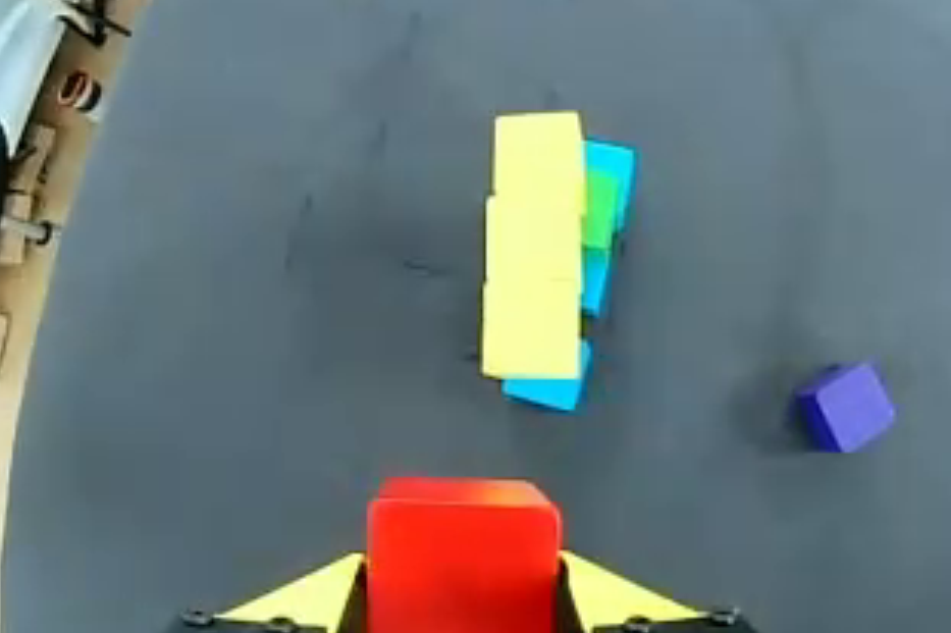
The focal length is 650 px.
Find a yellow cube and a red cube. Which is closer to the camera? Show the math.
Yellow cube: at (527, 313), depth ≈ 21.1 cm
Red cube: at (466, 551), depth ≈ 10.2 cm
Comparison: 10.2 < 21.1
Closer to the camera: red cube
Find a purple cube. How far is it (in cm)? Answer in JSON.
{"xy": [845, 405], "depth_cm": 23.5}
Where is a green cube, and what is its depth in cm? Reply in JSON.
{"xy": [600, 212], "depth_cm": 24.2}
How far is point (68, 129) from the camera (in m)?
1.328
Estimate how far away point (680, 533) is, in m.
0.271
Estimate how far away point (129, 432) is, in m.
0.343
